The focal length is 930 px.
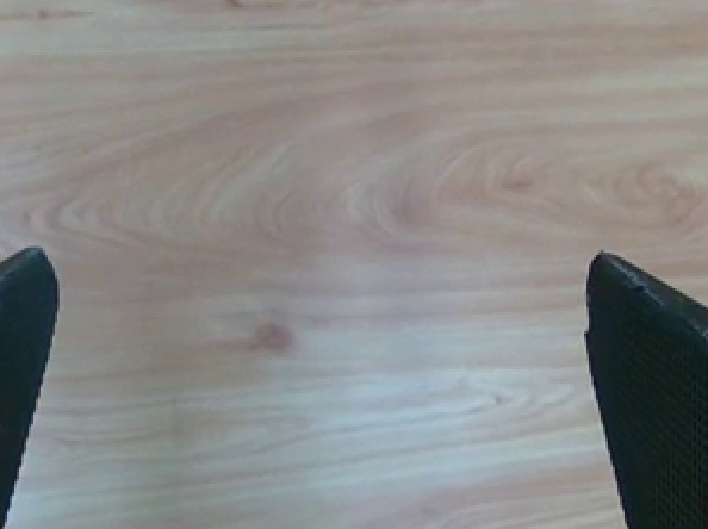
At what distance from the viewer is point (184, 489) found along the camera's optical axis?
1.202 ft

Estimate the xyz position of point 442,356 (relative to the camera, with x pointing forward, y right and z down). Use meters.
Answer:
(0.398, 0.037, 0.037)

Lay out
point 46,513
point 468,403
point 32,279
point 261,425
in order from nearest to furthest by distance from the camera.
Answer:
point 32,279, point 46,513, point 261,425, point 468,403

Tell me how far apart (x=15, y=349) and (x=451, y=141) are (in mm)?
295

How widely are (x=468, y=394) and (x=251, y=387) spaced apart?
92mm

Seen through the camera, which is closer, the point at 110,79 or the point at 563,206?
the point at 110,79

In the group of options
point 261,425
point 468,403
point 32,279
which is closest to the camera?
point 32,279

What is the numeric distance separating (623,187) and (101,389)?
0.798 feet

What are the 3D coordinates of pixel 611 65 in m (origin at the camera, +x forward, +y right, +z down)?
(0.427, 0.119, -0.092)

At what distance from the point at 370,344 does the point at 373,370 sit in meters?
0.01

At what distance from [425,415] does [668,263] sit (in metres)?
0.14

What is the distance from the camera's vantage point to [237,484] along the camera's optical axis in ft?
1.22

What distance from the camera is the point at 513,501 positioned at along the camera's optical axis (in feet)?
1.32

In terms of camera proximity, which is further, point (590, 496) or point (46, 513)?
point (590, 496)

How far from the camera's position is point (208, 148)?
0.37 metres

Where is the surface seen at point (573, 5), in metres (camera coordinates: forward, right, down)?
(0.424, 0.102, -0.120)

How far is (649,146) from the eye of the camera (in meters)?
0.43

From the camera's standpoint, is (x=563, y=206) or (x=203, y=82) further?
(x=563, y=206)

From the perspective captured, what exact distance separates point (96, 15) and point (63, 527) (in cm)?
19.7

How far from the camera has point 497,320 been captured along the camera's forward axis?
40.5cm

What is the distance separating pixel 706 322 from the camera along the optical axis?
0.12 meters

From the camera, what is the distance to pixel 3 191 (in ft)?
1.15

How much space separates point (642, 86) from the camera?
43.1 cm
